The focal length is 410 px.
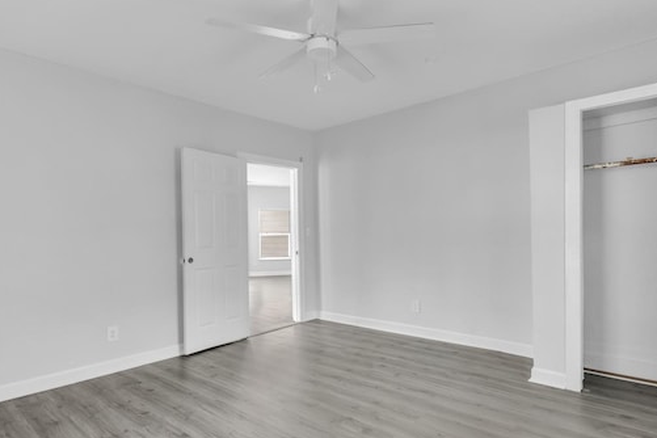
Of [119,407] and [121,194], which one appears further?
[121,194]

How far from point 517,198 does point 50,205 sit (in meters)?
4.06

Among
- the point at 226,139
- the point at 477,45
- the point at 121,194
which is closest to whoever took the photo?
the point at 477,45

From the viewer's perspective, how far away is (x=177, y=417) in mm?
2690

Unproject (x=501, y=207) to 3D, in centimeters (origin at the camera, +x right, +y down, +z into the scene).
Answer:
(169, -10, 394)

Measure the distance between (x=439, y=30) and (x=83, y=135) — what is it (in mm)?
3019

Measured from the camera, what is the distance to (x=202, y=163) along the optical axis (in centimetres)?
427

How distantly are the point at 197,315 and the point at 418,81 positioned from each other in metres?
3.18

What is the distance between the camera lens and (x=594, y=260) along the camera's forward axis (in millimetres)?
3366

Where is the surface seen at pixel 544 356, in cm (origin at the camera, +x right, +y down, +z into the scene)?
(171, 108, 311)

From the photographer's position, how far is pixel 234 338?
4498 mm

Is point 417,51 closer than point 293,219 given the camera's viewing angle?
Yes

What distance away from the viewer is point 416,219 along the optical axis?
461cm

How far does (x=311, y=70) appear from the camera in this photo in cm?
363

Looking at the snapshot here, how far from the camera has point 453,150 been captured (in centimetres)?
432

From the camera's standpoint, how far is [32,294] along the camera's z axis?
3.22 metres

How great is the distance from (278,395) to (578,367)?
2.24 metres

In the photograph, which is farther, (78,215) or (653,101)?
(78,215)

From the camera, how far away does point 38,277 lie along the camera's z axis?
326 centimetres

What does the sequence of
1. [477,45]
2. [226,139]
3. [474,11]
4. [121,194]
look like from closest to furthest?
1. [474,11]
2. [477,45]
3. [121,194]
4. [226,139]

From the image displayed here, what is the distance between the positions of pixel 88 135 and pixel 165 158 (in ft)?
2.27

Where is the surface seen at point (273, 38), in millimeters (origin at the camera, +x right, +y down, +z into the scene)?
(-394, -1298, 3031)

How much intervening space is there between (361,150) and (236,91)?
1744mm
